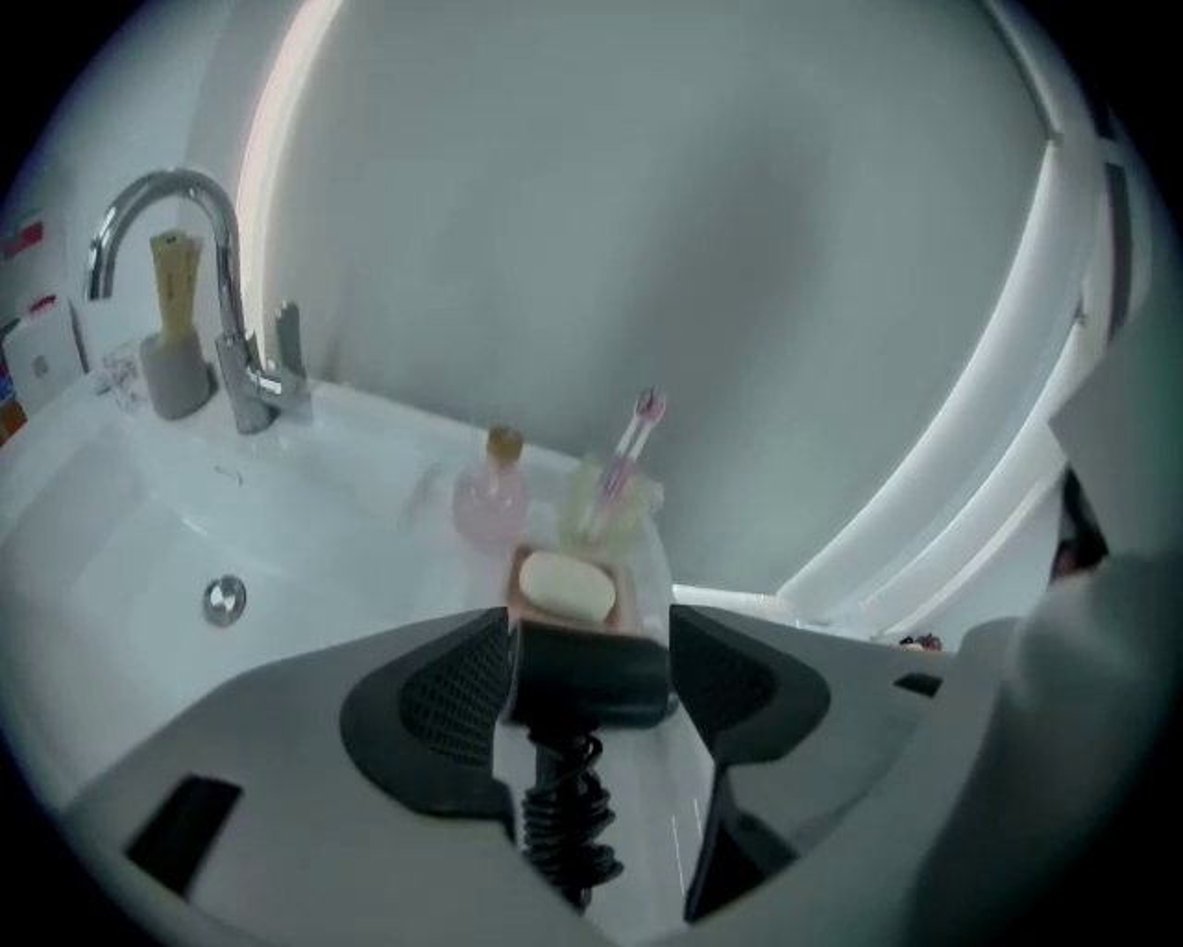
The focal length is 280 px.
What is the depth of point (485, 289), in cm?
33.0
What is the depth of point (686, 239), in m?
0.31
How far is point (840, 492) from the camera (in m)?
0.62
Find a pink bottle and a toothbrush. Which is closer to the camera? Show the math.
Pink bottle: at (490, 498), depth ≈ 25.1 cm
Toothbrush: at (651, 405), depth ≈ 28.5 cm
Comparison: 25.1 < 28.5
Closer to the camera: pink bottle
